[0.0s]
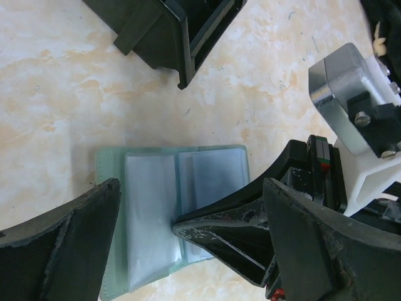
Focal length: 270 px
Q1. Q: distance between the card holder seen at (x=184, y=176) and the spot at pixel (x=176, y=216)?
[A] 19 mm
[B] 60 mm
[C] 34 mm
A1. C

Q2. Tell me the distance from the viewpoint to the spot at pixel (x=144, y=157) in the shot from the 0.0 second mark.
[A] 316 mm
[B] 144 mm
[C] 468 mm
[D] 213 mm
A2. D

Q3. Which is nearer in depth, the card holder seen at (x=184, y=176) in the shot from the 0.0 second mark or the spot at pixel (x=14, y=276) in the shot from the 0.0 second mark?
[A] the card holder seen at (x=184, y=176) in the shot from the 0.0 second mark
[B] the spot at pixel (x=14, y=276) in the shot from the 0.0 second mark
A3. B

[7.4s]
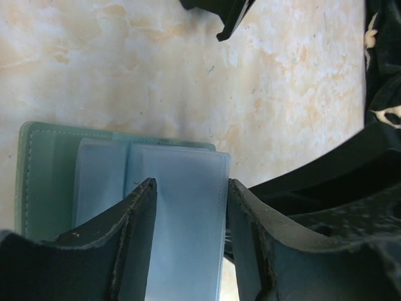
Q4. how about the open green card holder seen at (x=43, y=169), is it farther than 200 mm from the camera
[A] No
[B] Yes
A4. A

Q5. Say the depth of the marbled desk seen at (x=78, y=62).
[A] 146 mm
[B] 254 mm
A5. A

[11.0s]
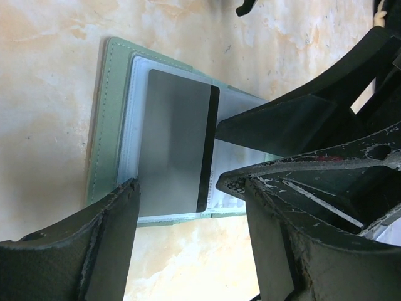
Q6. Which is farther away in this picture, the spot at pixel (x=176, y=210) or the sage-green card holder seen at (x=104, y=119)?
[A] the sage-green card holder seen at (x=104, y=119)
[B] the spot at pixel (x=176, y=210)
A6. B

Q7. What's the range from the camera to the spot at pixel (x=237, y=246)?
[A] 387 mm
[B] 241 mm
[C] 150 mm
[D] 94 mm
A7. B

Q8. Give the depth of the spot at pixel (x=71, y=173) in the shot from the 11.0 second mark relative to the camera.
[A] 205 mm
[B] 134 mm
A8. B

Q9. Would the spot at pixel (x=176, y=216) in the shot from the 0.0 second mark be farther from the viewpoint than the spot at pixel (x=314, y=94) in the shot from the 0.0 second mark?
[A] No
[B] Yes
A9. B

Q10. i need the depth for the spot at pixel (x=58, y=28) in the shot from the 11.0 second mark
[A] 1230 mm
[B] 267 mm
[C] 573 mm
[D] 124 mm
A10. D

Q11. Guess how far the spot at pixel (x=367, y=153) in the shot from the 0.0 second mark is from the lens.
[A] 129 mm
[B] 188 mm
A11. A

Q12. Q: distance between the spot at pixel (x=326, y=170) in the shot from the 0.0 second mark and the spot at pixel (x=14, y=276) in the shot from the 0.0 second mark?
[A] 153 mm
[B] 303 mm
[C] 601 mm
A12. A

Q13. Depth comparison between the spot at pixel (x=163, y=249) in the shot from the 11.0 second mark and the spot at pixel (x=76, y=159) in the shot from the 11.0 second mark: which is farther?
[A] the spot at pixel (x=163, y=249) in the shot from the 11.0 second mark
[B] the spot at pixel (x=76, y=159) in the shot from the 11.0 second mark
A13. A

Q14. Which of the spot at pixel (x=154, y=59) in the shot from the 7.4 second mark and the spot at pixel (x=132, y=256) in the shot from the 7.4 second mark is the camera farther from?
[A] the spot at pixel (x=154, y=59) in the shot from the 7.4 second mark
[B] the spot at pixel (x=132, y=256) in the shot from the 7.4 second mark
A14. A

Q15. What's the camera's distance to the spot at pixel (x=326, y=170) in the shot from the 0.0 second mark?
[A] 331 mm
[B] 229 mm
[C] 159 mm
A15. C

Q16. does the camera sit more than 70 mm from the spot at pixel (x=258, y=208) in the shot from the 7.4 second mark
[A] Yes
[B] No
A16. A

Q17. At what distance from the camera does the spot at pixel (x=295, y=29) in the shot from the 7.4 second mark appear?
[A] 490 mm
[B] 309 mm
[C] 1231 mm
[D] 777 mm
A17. B

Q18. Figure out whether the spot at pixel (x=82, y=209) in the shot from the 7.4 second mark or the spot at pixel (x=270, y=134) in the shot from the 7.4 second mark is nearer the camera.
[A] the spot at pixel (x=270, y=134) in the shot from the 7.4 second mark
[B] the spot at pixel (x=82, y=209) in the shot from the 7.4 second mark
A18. B

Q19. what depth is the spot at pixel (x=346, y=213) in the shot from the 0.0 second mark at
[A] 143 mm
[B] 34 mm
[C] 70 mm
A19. A

